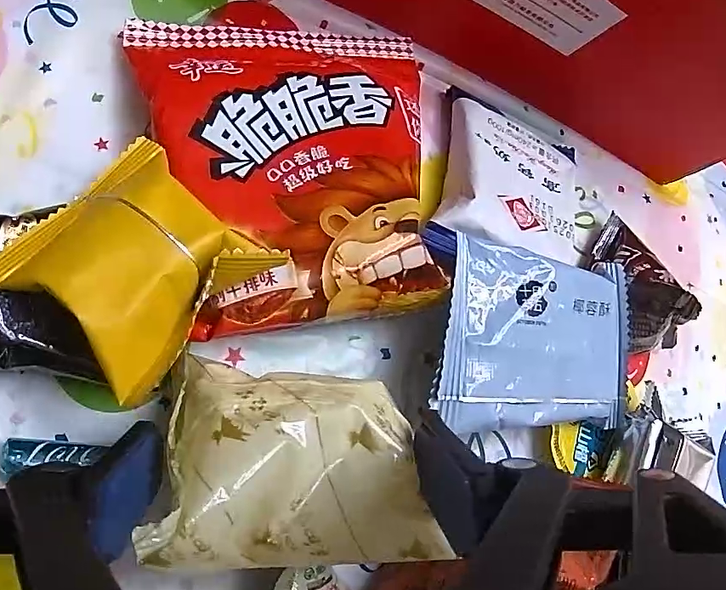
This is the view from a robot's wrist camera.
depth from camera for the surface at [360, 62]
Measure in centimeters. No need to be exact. The camera is 21 cm from the surface at [360, 62].
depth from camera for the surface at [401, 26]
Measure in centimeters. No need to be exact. The camera is 23 cm from the surface at [401, 26].
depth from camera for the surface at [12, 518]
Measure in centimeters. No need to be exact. The camera is 8 cm from the surface at [12, 518].
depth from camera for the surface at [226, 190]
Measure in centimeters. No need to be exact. The camera is 17 cm from the surface at [226, 190].
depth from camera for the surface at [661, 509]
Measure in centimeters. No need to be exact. The camera is 8 cm from the surface at [661, 509].
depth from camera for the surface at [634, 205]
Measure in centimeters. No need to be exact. The camera is 28 cm from the surface at [634, 205].
